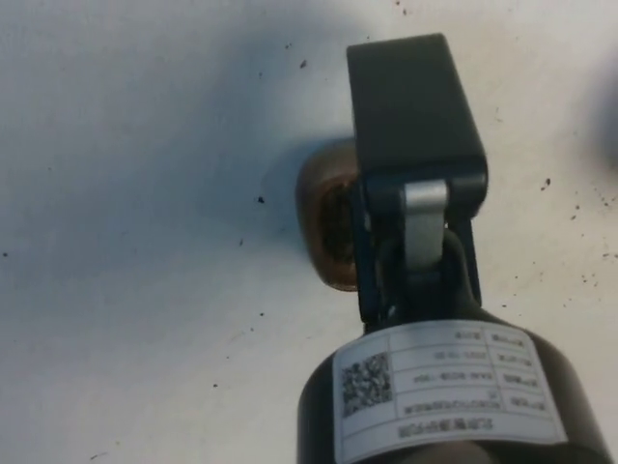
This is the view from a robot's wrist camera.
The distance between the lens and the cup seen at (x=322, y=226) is two hundred seventy-eight millimetres.
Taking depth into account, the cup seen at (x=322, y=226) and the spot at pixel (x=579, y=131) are one hundred thirty-one millimetres apart.
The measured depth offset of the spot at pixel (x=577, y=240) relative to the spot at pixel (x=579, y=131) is fifty-six millimetres.
